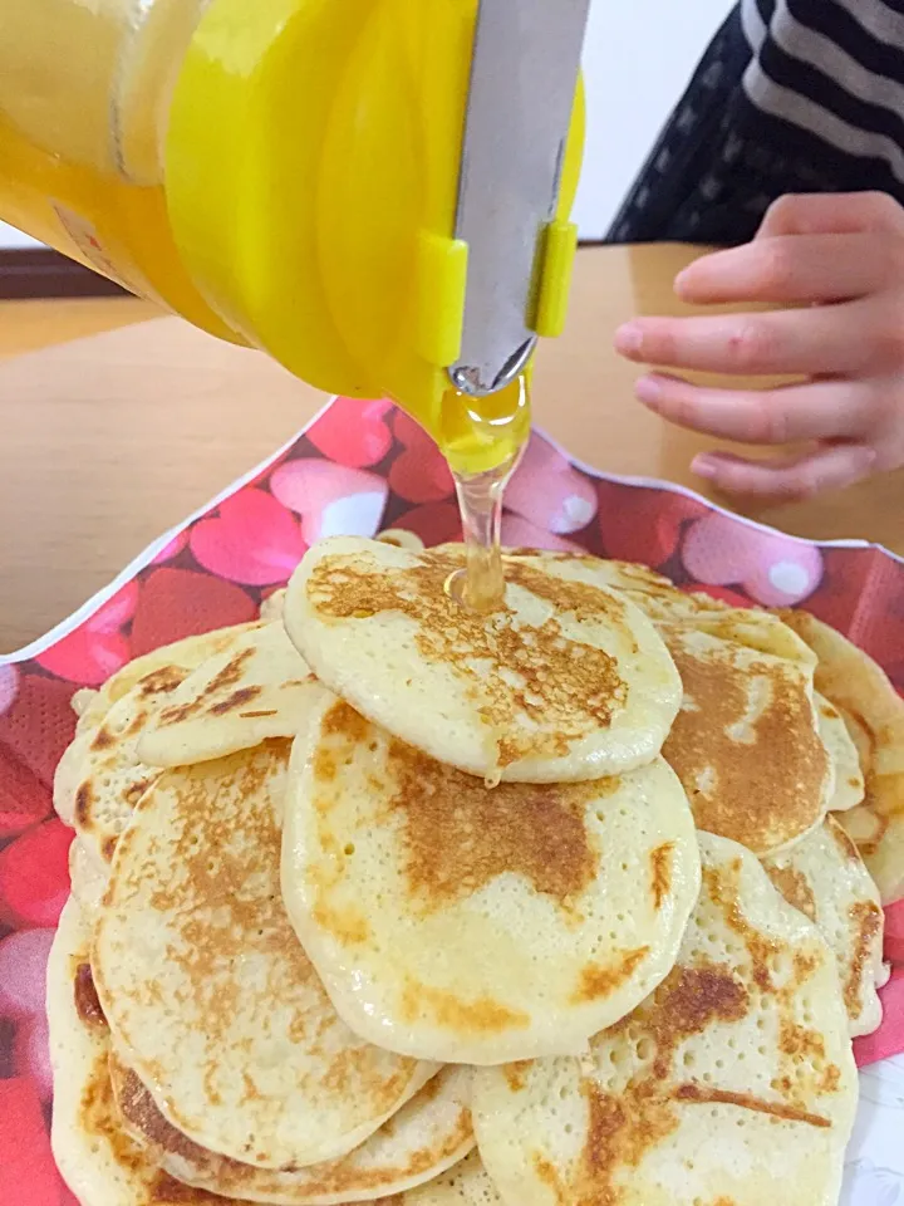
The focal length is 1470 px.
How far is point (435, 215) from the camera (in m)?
0.227
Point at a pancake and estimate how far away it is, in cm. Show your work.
Position in the image: (231, 979)
Opposite edges: (160, 779), (299, 1163)
Apparent span = √((299 − 160)² + (1163 − 779)²) = 408 px
Actual span ≈ 8.5 cm
Distance = focal length × actual span ÷ apparent span = 1470 × 8.5 ÷ 408 = 30.6 cm
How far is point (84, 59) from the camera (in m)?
0.226
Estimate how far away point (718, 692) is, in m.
0.356
